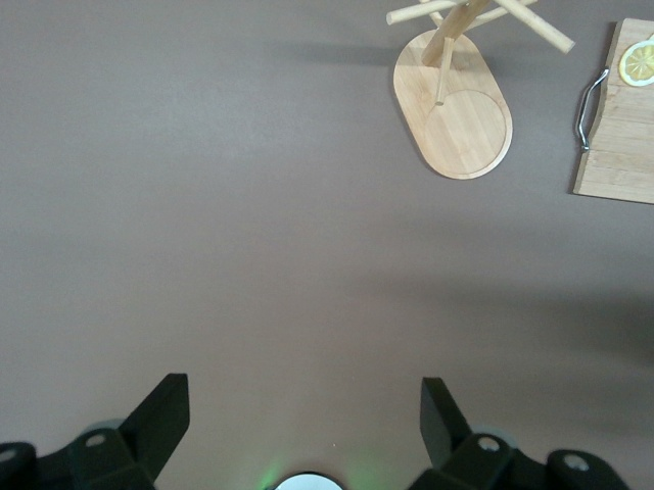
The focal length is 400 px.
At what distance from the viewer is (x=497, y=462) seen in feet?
0.32

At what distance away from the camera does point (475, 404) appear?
2.231 feet

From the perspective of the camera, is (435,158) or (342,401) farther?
(342,401)

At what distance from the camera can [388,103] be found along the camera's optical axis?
0.58 metres

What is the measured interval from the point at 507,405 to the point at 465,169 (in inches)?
16.20

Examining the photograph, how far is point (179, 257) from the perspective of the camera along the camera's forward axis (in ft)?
2.13

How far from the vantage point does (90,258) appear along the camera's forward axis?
2.152ft

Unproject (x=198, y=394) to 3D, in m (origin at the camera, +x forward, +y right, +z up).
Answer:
(0.700, -0.233, -0.258)

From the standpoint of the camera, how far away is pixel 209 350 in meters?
0.68

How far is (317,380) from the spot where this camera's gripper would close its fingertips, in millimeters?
545

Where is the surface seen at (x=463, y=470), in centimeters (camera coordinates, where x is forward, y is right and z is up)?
(9.2, 3.1, -5.2)

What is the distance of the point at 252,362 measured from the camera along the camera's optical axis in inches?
26.85

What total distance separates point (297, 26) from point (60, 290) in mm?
579

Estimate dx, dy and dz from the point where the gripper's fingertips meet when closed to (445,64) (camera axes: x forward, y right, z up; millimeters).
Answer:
(282, 141, 272)

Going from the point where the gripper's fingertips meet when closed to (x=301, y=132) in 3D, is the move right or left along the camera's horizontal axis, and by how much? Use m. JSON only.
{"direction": "left", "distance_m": 0.032}

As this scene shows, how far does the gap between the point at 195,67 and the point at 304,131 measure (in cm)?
18.6

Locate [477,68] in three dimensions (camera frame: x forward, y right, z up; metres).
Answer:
(0.560, 0.210, 0.257)

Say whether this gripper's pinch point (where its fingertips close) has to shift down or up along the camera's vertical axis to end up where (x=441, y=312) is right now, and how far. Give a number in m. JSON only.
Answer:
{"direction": "down", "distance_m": 0.042}

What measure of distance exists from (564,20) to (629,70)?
11.3 centimetres

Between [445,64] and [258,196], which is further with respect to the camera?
[258,196]

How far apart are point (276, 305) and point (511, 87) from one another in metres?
0.49

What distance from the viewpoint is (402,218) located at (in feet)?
2.03

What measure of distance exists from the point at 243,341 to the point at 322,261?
0.641 ft

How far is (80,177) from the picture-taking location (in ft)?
2.06

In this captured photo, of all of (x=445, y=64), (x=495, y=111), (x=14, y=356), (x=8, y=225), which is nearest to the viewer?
(x=445, y=64)

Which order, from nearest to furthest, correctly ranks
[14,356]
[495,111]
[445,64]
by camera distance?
[445,64] → [495,111] → [14,356]
